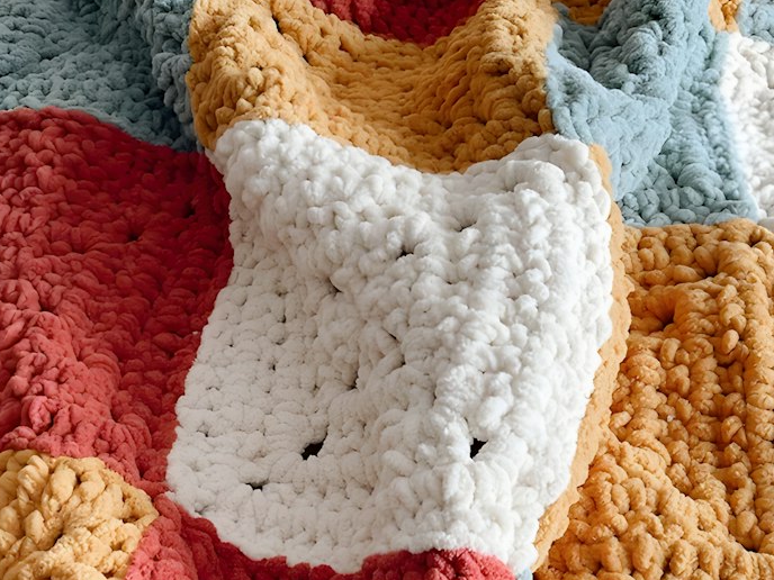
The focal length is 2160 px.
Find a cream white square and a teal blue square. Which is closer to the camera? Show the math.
Cream white square: pixel (396, 347), depth ≈ 83.4 cm
Teal blue square: pixel (88, 14), depth ≈ 103.9 cm
Comparison: 83.4 < 103.9
Closer: cream white square
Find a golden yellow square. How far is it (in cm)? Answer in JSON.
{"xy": [708, 442], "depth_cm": 87.4}
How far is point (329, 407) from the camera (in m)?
0.85
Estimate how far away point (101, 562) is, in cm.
78.2
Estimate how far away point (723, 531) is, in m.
0.84
